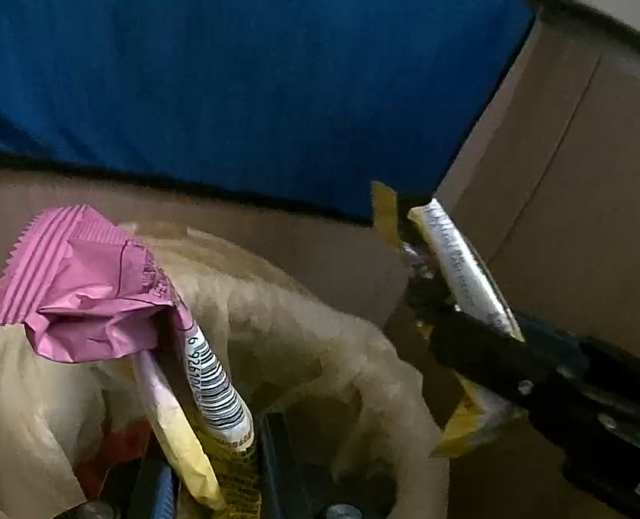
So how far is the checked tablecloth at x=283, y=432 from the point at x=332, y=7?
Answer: I don't see a checked tablecloth.
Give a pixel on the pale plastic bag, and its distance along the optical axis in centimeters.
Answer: x=291, y=312, 29 centimeters
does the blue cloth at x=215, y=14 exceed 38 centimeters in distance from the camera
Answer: no
